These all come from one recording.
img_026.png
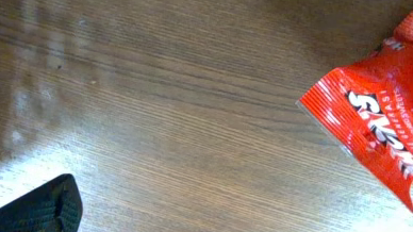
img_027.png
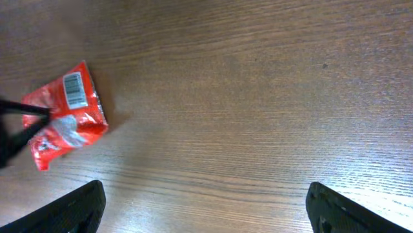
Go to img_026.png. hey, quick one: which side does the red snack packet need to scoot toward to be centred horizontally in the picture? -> left
